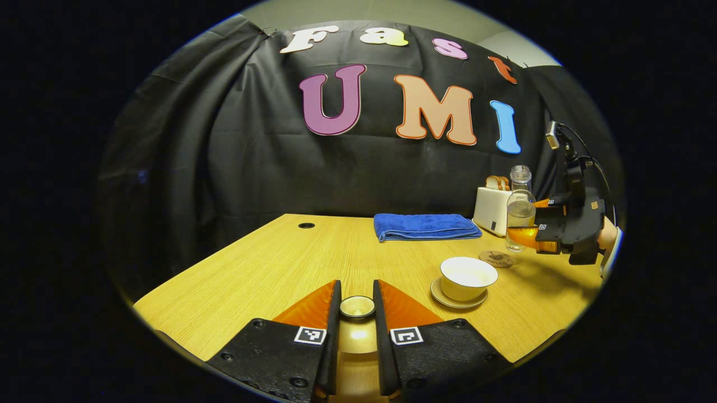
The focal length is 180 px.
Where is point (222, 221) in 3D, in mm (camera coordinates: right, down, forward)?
(-524, 65, 547)

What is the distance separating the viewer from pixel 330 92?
0.530m

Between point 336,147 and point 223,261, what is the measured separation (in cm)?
53.4

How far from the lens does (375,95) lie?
0.535 m

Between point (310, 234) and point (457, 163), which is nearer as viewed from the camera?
point (310, 234)

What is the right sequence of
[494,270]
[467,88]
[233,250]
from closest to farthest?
[494,270], [233,250], [467,88]

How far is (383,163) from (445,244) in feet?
1.210

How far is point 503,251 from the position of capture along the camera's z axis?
34.2 centimetres

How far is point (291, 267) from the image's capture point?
0.304 meters

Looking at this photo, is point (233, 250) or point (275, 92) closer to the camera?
point (233, 250)

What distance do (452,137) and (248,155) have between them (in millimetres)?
765

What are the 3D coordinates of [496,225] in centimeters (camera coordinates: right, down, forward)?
(44.9, 6.9, 45.7)

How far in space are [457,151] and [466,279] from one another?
561mm

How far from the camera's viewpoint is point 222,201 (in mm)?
532

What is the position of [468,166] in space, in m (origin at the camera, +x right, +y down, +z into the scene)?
(0.427, -0.179, 0.586)

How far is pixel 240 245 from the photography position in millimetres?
368

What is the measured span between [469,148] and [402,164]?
292mm

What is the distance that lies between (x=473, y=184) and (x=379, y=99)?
0.516 metres

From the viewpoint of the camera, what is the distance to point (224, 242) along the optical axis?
56.1 centimetres

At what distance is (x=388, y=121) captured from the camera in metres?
0.562

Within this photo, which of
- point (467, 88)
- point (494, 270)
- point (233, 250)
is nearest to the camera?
point (494, 270)

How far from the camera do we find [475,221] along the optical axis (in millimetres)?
613

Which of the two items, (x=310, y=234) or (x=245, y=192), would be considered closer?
(x=310, y=234)
